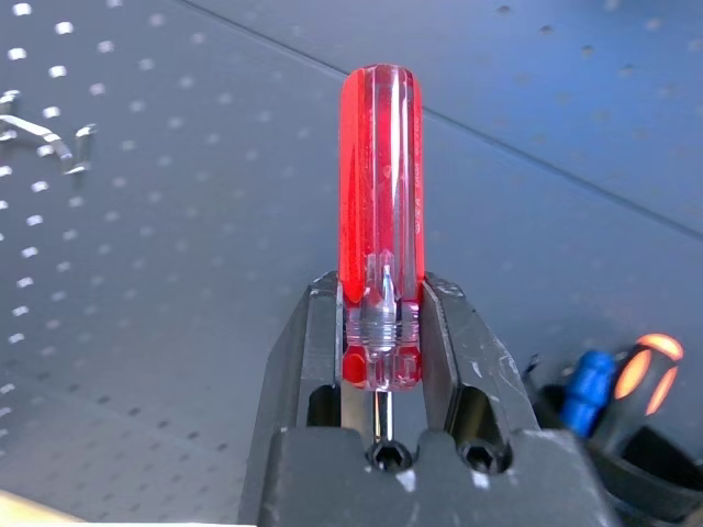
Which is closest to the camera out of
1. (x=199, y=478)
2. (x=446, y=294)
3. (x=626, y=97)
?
(x=446, y=294)

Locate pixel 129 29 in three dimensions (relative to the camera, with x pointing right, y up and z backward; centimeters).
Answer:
(-12.0, 12.8, -23.6)

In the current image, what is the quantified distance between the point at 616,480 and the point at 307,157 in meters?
0.22

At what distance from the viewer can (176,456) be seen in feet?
1.09

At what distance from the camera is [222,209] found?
0.875ft

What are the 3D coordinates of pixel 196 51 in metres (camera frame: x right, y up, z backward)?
(-0.084, 0.117, -0.238)

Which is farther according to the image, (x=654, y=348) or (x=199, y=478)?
(x=199, y=478)

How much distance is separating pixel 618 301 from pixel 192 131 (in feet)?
0.92

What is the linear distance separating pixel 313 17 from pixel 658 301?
26.5 cm

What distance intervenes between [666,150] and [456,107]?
120 millimetres

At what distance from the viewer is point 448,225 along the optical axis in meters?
0.26

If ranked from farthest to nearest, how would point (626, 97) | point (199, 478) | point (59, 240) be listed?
point (199, 478), point (59, 240), point (626, 97)

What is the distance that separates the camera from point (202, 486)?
1.120 ft

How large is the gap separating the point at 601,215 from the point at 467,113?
0.10 meters

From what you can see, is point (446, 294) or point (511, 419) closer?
point (511, 419)

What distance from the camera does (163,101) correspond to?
247 millimetres

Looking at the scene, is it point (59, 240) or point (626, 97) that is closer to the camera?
point (626, 97)

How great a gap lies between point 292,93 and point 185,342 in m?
0.18

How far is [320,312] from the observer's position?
100 millimetres

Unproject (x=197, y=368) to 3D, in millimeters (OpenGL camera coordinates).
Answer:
(-107, -74, -305)

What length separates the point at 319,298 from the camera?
106mm

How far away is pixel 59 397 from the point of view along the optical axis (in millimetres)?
323

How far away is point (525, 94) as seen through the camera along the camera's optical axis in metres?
0.23
